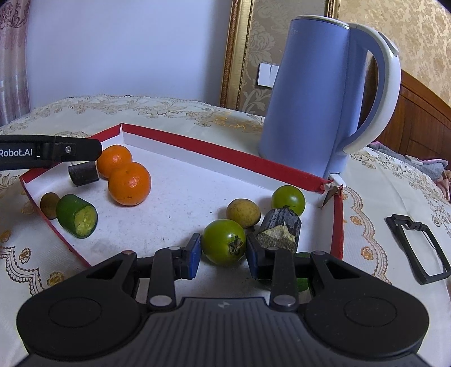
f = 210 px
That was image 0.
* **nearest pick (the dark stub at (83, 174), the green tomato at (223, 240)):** the green tomato
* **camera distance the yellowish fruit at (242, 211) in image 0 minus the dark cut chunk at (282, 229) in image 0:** 2.8 cm
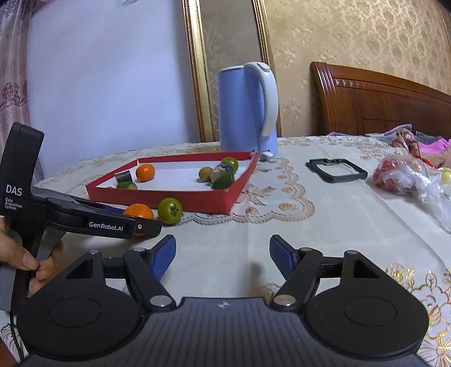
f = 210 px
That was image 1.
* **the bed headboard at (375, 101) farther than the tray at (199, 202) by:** 65.0 cm
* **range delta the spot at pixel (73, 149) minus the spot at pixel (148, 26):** 22.8 cm
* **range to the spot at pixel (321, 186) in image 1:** 32.0 cm
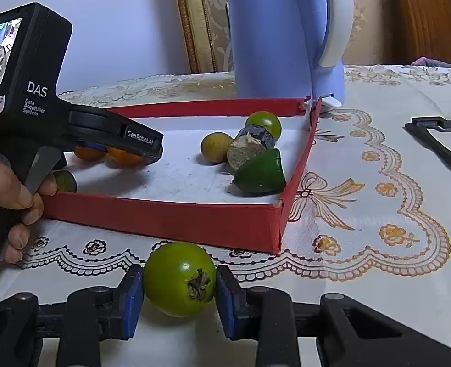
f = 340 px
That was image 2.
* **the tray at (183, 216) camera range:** 20.5 cm
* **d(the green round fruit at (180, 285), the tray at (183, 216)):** 8.3 cm
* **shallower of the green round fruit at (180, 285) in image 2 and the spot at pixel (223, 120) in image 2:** the green round fruit at (180, 285) in image 2
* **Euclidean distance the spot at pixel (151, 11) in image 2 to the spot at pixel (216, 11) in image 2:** 21.4 cm
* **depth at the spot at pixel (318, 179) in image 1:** 34.6 cm
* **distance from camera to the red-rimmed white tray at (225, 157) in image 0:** 25.3 cm
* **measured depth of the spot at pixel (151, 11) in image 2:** 93.0 cm
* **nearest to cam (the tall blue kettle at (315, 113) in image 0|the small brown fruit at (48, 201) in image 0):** the small brown fruit
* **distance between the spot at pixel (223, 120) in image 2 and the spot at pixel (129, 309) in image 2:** 30.1 cm
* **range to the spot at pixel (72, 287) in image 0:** 5.3 cm
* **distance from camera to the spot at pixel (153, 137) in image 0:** 28.6 cm
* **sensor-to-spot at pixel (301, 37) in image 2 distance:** 36.1 cm
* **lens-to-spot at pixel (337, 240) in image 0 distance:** 15.0 cm
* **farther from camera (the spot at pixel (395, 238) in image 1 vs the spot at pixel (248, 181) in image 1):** the spot at pixel (248, 181) in image 1
